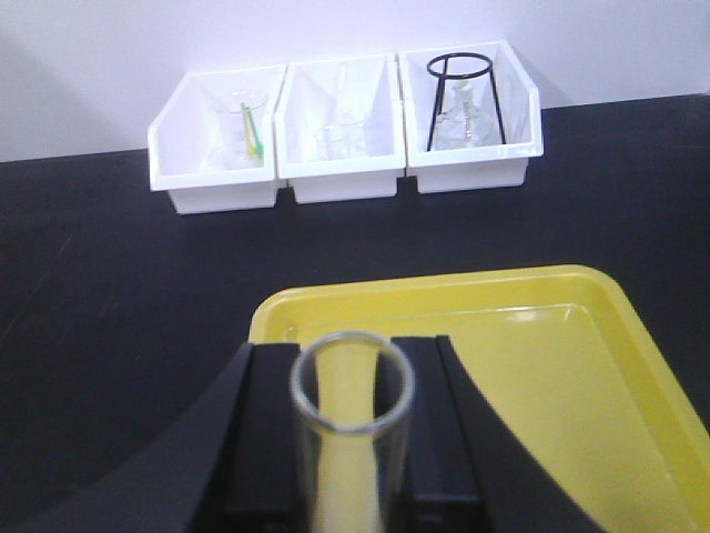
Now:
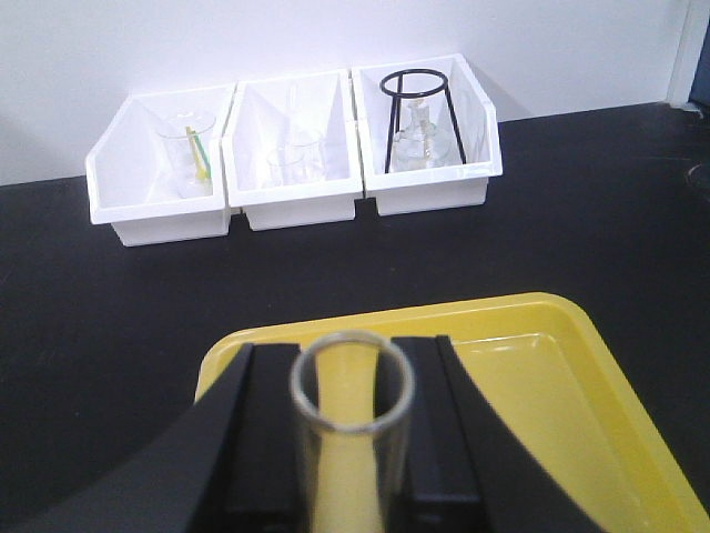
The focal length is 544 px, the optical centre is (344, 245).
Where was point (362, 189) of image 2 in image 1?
[404, 165]
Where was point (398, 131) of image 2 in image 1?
[441, 113]
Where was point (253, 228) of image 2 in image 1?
[298, 201]
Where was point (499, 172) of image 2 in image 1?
[540, 153]
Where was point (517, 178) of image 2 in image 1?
[556, 161]
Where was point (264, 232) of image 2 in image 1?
[309, 205]
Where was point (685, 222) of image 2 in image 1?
out of view
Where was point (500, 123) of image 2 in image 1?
[543, 110]
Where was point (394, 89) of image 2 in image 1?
[440, 71]
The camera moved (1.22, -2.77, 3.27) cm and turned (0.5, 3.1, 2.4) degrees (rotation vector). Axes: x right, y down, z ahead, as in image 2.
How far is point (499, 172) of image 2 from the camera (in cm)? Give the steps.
Same point in image 1: (540, 153)
Lens distortion: small
Without the rotation = (540, 153) rotated by (-0.5, -3.1, -2.4) degrees = (503, 152)
Shift in y = 152 - 172 = -20 px
Pixels from centre = 152 - 245 = -93 px
Depth = (focal length × move down - pixels from centre × move ahead) / shift = (544 × (-2.77) - (-93) × 3.27) / (-20) = (-1506.88 - (-304.11)) / (-20) = -1202.77 / (-20) = 60.1 cm
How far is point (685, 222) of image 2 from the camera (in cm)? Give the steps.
Same point in image 1: out of view, so can't triangulate
Depth ≈ 59.3 cm
